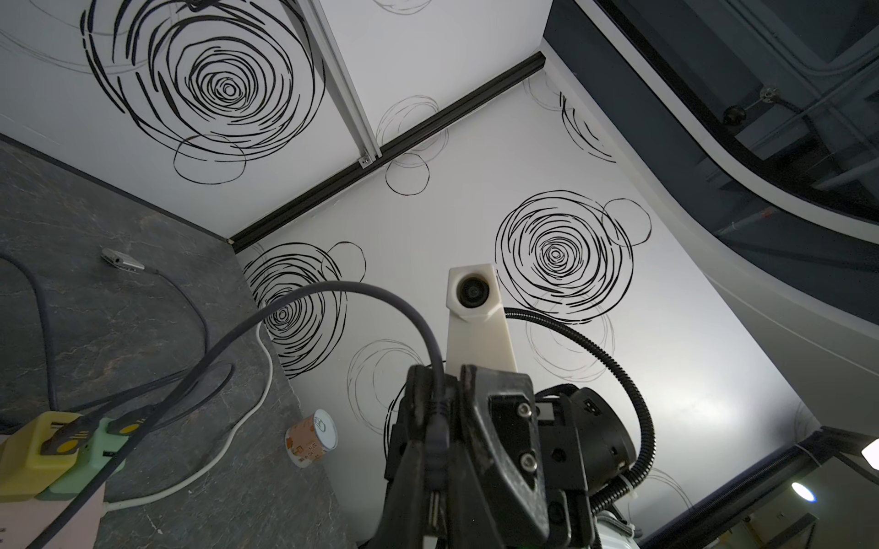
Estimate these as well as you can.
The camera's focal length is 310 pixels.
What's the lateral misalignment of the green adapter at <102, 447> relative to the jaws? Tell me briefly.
10.3 inches to the left.
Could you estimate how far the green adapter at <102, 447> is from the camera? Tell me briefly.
9.4 inches from the camera.
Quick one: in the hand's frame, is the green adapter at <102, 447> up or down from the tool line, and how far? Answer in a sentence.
Move the gripper 5.1 inches down.
